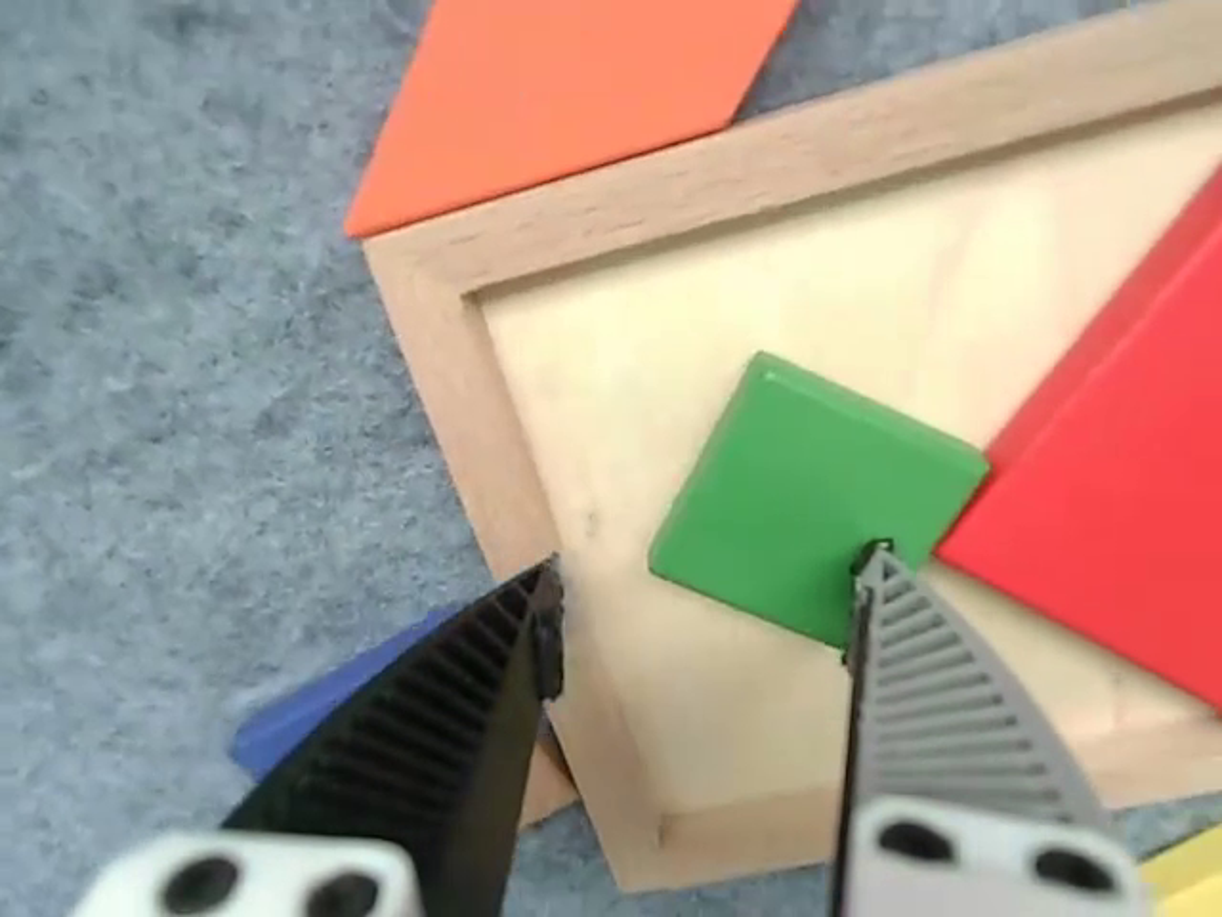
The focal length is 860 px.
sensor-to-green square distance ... 12 cm
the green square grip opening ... 4 cm
